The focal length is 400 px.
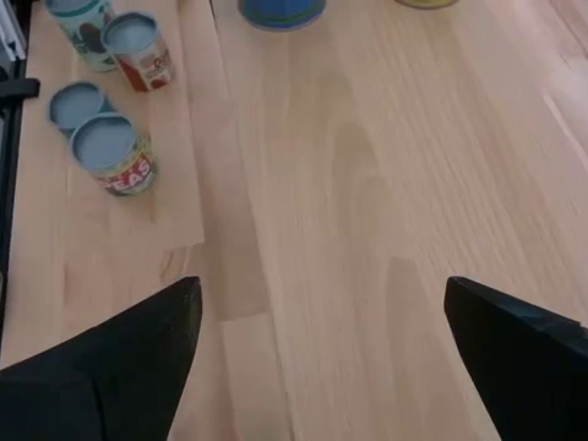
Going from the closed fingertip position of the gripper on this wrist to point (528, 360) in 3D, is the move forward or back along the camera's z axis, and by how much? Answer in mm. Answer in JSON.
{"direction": "back", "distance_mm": 33}

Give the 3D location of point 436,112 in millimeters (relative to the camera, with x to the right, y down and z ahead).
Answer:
(90, -68, 250)

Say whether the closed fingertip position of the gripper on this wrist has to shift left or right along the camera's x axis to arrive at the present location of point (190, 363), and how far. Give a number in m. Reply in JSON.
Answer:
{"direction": "left", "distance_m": 0.035}

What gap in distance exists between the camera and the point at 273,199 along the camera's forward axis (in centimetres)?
23.0

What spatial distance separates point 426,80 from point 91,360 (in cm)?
26.0

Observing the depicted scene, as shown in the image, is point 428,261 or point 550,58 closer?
point 428,261

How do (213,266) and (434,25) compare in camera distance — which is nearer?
(434,25)

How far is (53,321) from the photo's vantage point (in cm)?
35.7

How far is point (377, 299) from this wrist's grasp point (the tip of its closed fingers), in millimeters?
102

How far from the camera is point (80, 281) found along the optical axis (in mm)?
372

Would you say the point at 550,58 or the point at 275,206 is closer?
the point at 275,206

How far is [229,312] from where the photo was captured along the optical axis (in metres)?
0.352

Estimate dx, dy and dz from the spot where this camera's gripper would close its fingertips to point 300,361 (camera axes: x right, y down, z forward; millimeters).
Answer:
(-7, 49, 83)

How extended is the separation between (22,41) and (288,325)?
21.17 inches

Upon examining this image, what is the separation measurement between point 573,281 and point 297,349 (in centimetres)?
14.6

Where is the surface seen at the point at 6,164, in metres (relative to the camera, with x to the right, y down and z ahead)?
(-0.317, -0.061, 0.434)

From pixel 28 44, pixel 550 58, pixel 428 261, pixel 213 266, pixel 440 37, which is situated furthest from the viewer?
pixel 28 44

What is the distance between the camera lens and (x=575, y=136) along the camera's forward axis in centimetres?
41.1

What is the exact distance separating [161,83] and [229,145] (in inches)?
4.79

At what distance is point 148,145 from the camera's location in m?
0.433

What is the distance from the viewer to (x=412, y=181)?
0.756 ft

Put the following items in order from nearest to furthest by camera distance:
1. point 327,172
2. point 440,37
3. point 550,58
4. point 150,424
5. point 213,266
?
point 150,424, point 327,172, point 440,37, point 213,266, point 550,58

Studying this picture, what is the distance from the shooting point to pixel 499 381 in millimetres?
85

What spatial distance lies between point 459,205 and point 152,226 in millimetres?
288

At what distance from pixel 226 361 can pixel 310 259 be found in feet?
0.556

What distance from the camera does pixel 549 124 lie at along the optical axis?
0.799 ft

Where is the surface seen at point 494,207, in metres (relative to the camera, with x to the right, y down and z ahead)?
(0.112, -0.007, 0.221)
